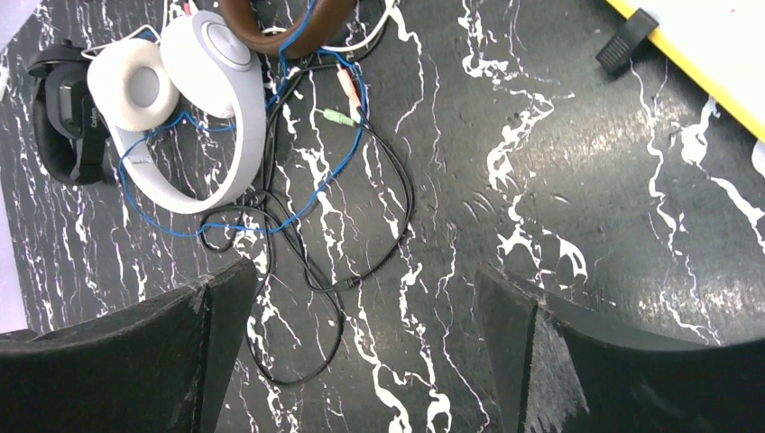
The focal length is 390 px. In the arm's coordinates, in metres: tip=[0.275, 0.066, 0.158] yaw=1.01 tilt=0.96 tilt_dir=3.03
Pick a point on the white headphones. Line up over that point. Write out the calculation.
White headphones: at (200, 63)
Going straight down, the gripper lands at: (479, 236)
Error right in the image ≈ -0.202 m
Error up in the image ≈ 0.136 m
Image right, in the arm's axes = (cos(yaw), sin(yaw)) = (cos(1.01), sin(1.01)) = (0.532, 0.847)
Image up, in the arm's axes = (-sin(yaw), cos(yaw)) = (-0.847, 0.532)
Move = error right * image right + error up * image up = -0.202 * (0.532, 0.847) + 0.136 * (-0.847, 0.532) = (-0.223, -0.099) m
Target = tip + move = (0.275, 0.066) + (-0.223, -0.099) = (0.052, -0.033) m
Distance to move = sqrt((-0.223)^2 + (-0.099)^2) = 0.244 m
Lined up to begin with (within 0.02 m)? 0.244 >= 0.02, so no
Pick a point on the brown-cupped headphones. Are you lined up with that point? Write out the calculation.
Brown-cupped headphones: at (309, 44)
Going straight down, the gripper lands at: (479, 236)
Error right in the image ≈ -0.130 m
Error up in the image ≈ 0.152 m
Image right, in the arm's axes = (cos(yaw), sin(yaw)) = (cos(1.01), sin(1.01)) = (0.532, 0.847)
Image up, in the arm's axes = (-sin(yaw), cos(yaw)) = (-0.847, 0.532)
Move = error right * image right + error up * image up = -0.130 * (0.532, 0.847) + 0.152 * (-0.847, 0.532) = (-0.198, -0.029) m
Target = tip + move = (0.275, 0.066) + (-0.198, -0.029) = (0.077, 0.037) m
Distance to move = sqrt((-0.198)^2 + (-0.029)^2) = 0.200 m
Lined up (within 0.02 m)? 0.200 >= 0.02, so no
